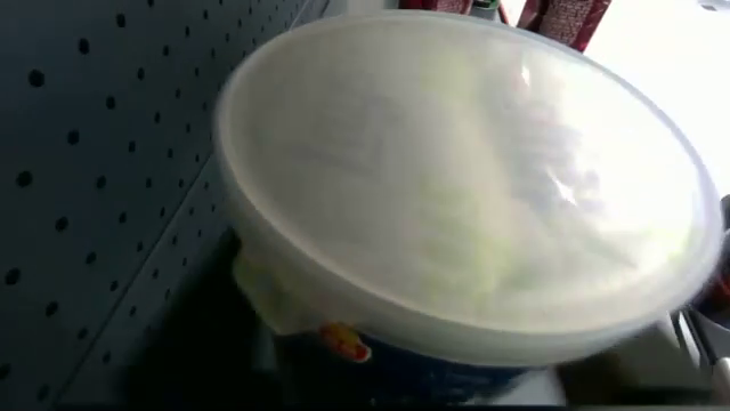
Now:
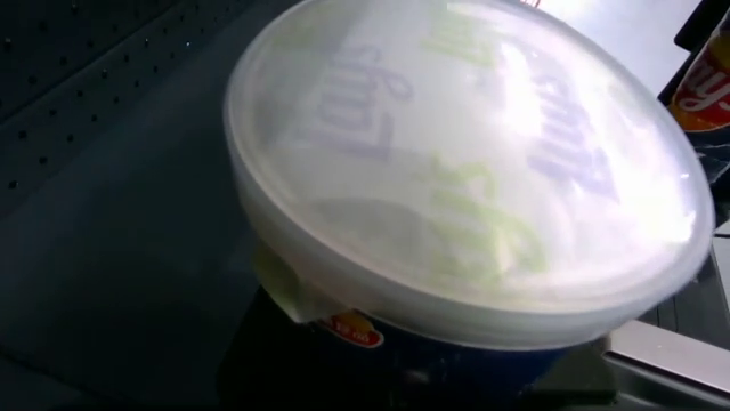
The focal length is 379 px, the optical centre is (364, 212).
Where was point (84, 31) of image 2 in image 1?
[156, 201]
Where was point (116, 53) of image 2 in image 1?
[183, 210]
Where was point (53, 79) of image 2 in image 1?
[132, 272]
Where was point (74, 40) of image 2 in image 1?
[148, 217]
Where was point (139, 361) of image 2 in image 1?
out of view
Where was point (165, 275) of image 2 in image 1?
out of view
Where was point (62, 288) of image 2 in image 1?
out of view
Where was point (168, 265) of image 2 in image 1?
out of view
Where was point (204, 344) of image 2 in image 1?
out of view
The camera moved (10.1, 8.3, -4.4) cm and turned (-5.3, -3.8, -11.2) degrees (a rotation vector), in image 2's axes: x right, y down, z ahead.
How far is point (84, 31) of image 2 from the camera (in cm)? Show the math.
Same point in image 1: (156, 201)
Lens distortion: small
Without the rotation = (156, 201) rotated by (5.3, 3.8, 11.2) degrees = (195, 130)
Shift in x = 195 - 84 = 111 px
Pixels from centre = 195 - 364 = -169 px
Depth = (focal length * move right - pixels from centre * move ahead) / shift = (379 * 10.1 - (-169) * (-4.4)) / 111 = (3827.9 - 743.6) / 111 = 3084.3 / 111 = 27.8 cm
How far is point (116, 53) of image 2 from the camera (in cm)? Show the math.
Same point in image 1: (183, 210)
Lens distortion: small
Without the rotation = (183, 210) rotated by (5.3, 3.8, 11.2) degrees = (218, 143)
Shift in x = 218 - 116 = 102 px
Pixels from centre = 218 - 364 = -146 px
Depth = (focal length * move right - pixels from centre * move ahead) / shift = (379 * 10.1 - (-146) * (-4.4)) / 102 = (3827.9 - 642.4) / 102 = 3185.5 / 102 = 31.2 cm
